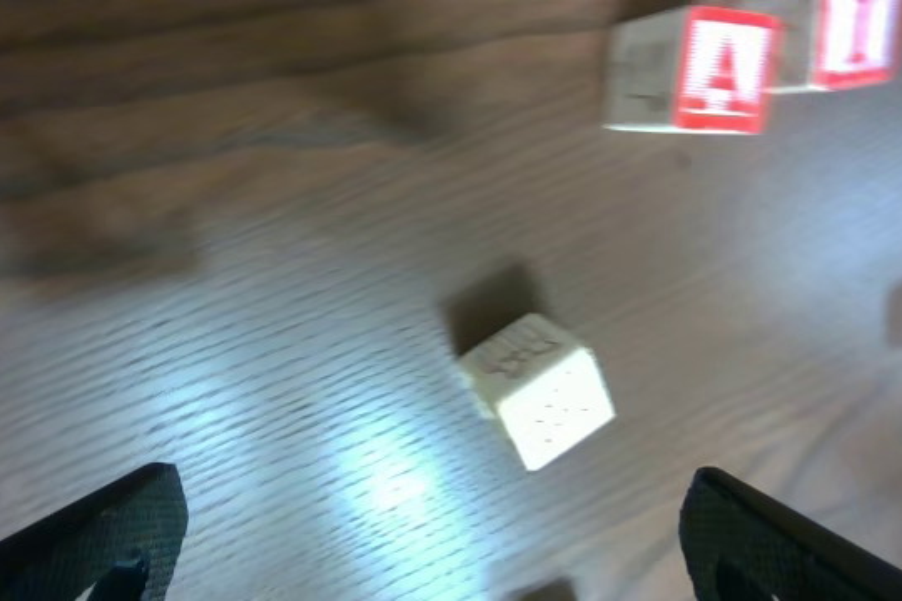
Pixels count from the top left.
**Question:** After a 4.3in push forward along its pointing axis, is the end effector still shy of the block @ (533, 374)?
**Answer:** No

**Question:** Gripper aimed at the block @ (533, 374), within 2in?
**Answer:** Yes

